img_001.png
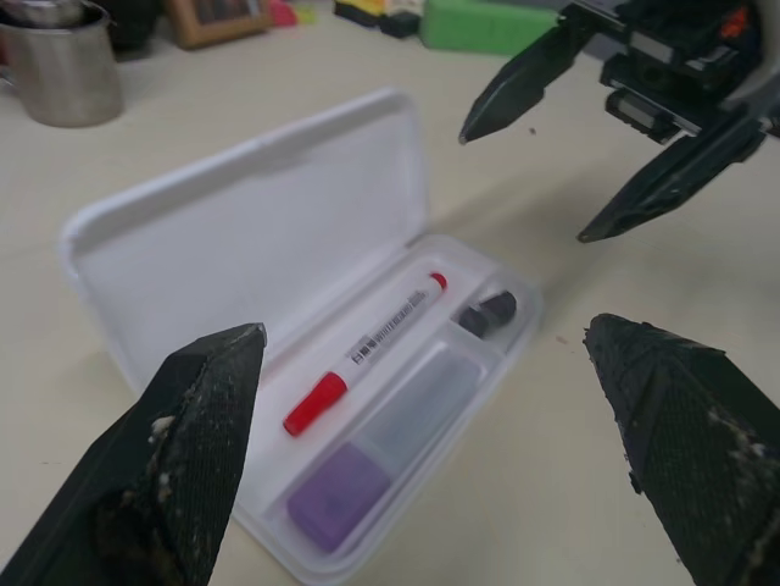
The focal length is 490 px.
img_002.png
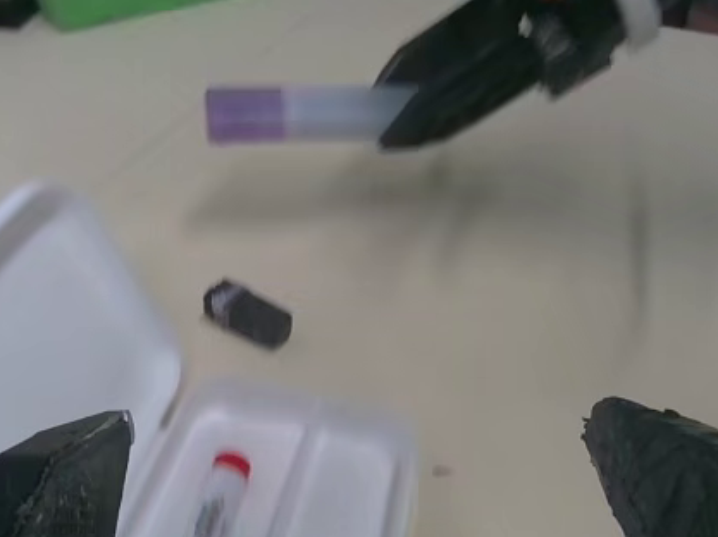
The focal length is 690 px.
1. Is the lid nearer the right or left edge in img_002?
left
